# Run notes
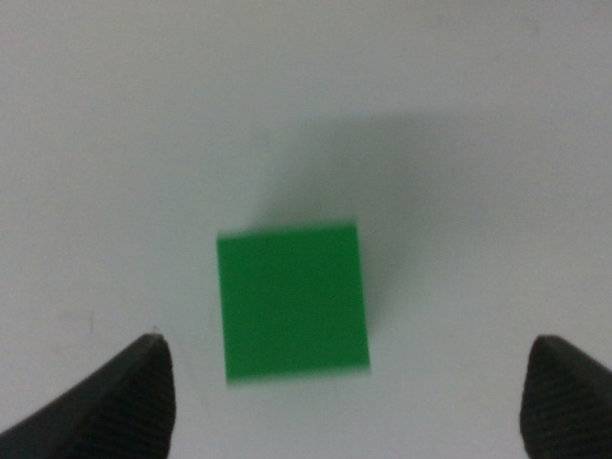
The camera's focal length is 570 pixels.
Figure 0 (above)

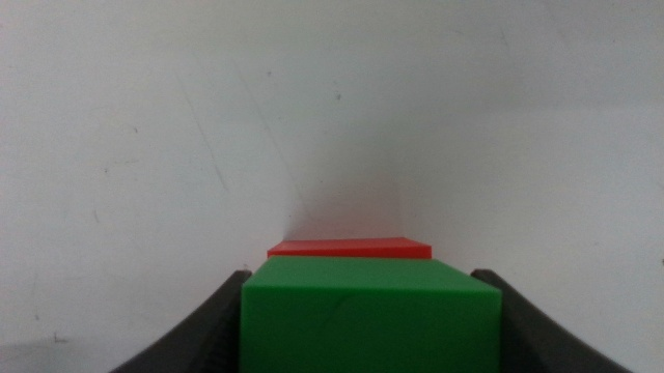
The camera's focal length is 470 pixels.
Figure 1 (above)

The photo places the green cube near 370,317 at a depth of 3in.
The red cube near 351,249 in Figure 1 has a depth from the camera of 7in.
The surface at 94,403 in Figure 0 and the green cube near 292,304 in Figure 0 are 4in apart.
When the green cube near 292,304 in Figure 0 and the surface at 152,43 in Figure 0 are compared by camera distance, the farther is the surface at 152,43 in Figure 0.
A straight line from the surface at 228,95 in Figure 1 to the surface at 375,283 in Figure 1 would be 4in long.
